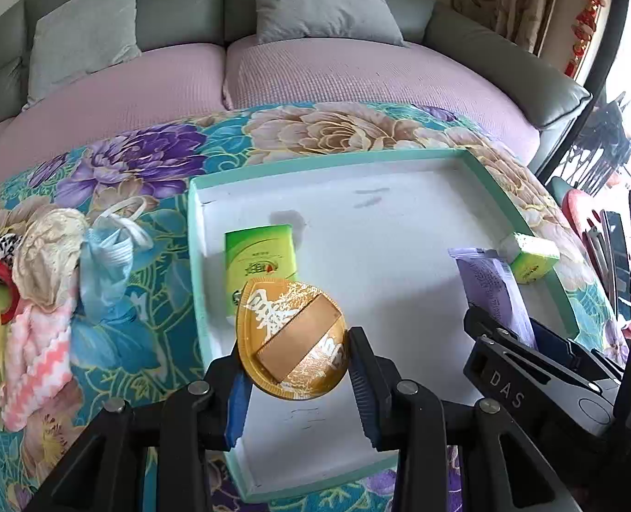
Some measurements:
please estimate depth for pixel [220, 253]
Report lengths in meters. 0.203 m
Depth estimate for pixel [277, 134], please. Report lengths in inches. 11.6 in
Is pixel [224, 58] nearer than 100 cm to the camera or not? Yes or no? yes
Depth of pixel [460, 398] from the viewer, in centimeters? 16.0 cm
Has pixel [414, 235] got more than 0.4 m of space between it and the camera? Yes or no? no
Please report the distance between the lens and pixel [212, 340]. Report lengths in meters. 0.160 m
